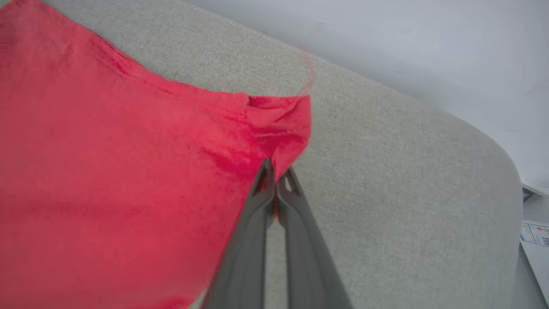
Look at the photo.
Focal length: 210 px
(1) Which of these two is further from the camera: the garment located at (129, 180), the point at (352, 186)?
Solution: the point at (352, 186)
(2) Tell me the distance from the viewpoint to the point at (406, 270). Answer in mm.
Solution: 203 mm
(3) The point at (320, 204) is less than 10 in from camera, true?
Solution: yes
